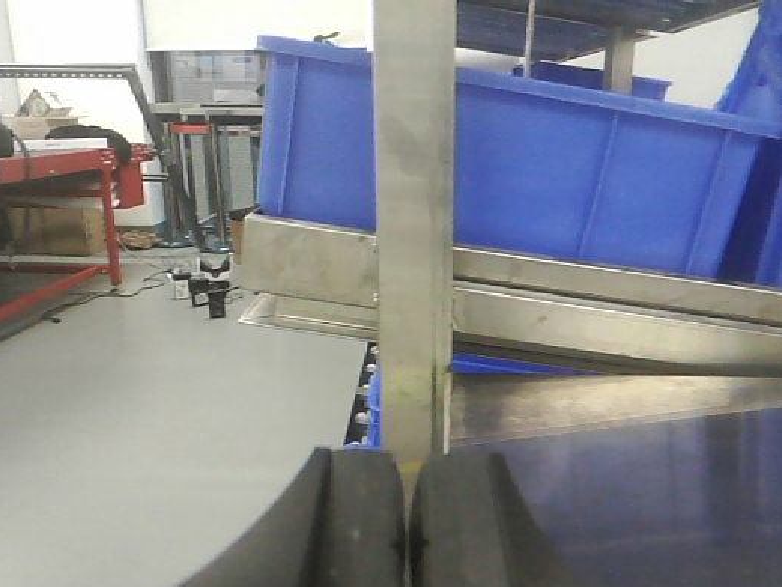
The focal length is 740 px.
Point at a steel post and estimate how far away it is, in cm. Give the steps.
Location: (415, 226)
Edges: (376, 251), (451, 251)
Size in the image = 451 − 376 = 75 px
Physical size ≈ 6.2 cm
Depth = focal length × physical size / size in the image = 740 × 6.2 / 75 = 61.2 cm
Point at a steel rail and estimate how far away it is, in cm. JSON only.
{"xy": [599, 292], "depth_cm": 67.5}
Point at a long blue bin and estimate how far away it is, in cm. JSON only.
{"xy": [599, 166], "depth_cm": 68.0}
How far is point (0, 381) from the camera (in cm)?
236.4
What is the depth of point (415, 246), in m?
0.61
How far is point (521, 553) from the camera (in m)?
0.09
